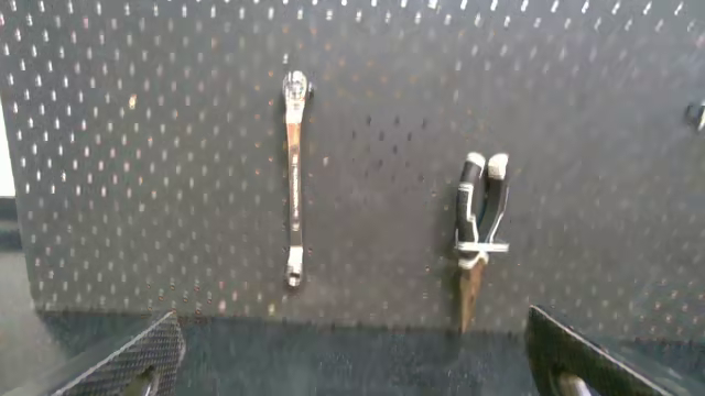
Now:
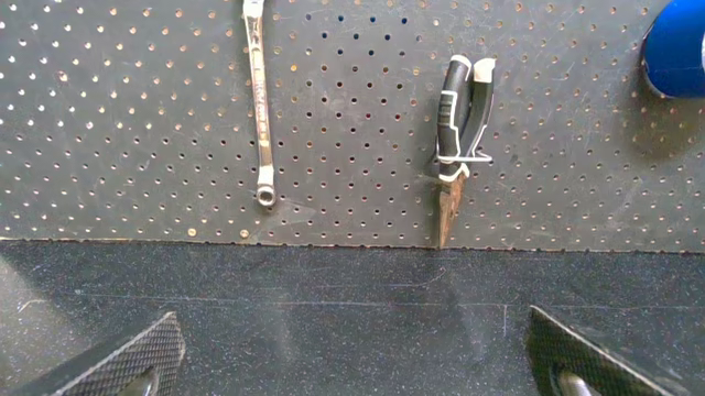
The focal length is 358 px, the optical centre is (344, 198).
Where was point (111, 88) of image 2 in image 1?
[165, 177]
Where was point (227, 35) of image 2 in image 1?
[269, 134]
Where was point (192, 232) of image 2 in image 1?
[222, 307]
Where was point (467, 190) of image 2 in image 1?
[486, 276]
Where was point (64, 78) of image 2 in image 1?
[126, 167]
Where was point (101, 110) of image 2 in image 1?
[154, 195]
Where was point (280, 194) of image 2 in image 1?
[307, 273]
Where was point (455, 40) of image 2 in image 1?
[471, 140]
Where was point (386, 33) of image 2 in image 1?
[408, 134]
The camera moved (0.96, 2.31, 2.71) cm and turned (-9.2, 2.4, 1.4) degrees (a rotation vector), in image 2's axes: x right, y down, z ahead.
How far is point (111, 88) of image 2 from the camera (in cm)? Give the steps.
In image 1: (165, 177)
Lens distortion: small
Corrected for the turn = (165, 177) rotated by (9.2, -2.4, -1.4) degrees = (140, 122)
Shift in y = 122 − 88 = 34 px
Pixels from centre = 122 − 198 = -76 px
Depth = (focal length × move down − pixels from centre × move ahead) / shift = (358 × 2.31 − (-76) × 2.71) / 34 = (826.98 − (-205.96)) / 34 = 1032.94 / 34 = 30.4 cm
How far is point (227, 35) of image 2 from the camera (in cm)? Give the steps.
In image 1: (269, 134)
Lens distortion: small
Corrected for the turn = (269, 134) rotated by (9.2, -2.4, -1.4) degrees = (247, 74)
Shift in y = 74 − 35 = 39 px
Pixels from centre = 74 − 198 = -124 px
Depth = (focal length × move down − pixels from centre × move ahead) / shift = (358 × 2.31 − (-124) × 2.71) / 39 = (826.98 − (-336.04)) / 39 = 1163.02 / 39 = 29.8 cm
